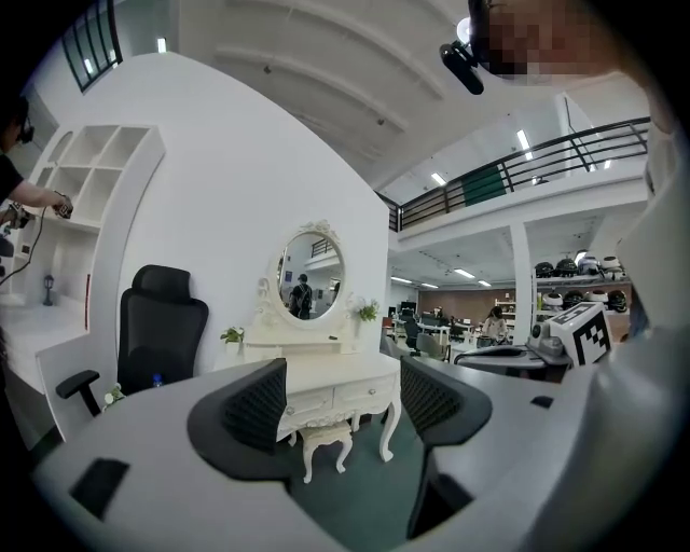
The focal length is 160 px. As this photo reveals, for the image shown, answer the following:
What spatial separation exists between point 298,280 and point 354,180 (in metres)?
1.031

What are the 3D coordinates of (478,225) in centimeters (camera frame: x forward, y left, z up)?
(225.4, -227.2, 84.9)

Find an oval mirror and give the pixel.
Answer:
(309, 275)

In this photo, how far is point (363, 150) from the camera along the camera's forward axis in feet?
13.498

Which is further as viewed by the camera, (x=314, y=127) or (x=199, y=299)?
(x=314, y=127)

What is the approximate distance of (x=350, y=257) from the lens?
1191mm

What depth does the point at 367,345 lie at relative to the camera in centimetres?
120.3

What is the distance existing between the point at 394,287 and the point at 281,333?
5.514m

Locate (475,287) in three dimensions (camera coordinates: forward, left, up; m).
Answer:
(5.715, -5.478, -0.493)

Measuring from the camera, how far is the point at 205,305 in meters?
0.687

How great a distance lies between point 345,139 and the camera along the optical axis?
3.902 metres

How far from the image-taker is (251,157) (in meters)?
0.907

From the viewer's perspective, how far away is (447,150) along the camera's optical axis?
3.038 m

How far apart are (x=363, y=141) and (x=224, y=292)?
513.0cm

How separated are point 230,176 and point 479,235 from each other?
3.514 meters

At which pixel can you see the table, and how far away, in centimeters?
(322, 384), 58.2 centimeters

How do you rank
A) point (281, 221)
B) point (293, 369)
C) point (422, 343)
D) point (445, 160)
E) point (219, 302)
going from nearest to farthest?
1. point (293, 369)
2. point (219, 302)
3. point (281, 221)
4. point (422, 343)
5. point (445, 160)

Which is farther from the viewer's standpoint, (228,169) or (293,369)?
(228,169)

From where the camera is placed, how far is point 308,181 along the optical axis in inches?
43.36
